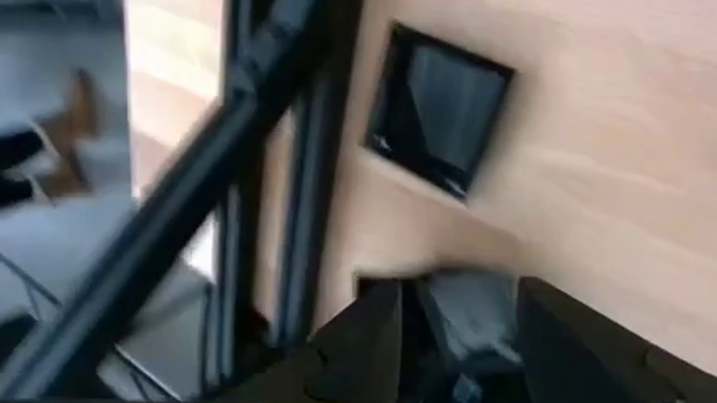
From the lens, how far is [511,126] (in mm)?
224

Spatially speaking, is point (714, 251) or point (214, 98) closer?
point (714, 251)

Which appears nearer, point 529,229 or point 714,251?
point 714,251

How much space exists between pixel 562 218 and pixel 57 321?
221 millimetres

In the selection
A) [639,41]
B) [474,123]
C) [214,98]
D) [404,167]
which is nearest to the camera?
[639,41]

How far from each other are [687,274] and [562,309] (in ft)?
0.500

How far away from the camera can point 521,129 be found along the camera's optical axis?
222 mm

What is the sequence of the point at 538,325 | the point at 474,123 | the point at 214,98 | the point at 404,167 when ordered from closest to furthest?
the point at 538,325 < the point at 474,123 < the point at 404,167 < the point at 214,98

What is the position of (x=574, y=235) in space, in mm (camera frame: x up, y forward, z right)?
(-15, 221, 97)

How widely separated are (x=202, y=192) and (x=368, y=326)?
152mm

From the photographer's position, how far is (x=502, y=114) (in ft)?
0.739

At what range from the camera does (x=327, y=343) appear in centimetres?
7.2

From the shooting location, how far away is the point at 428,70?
0.759 feet

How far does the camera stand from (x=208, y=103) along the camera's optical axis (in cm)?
34.2

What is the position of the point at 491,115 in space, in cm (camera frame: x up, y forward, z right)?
(3.8, 22.1, 5.9)

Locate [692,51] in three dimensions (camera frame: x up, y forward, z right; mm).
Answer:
(54, 175, 121)

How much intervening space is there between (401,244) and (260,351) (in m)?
0.138

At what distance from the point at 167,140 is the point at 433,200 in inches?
8.60

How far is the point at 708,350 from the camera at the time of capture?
0.200 metres

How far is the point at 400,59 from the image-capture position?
23.8 centimetres

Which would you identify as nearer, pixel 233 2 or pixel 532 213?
pixel 532 213

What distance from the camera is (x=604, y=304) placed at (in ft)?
0.728

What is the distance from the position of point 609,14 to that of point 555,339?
6.20 inches
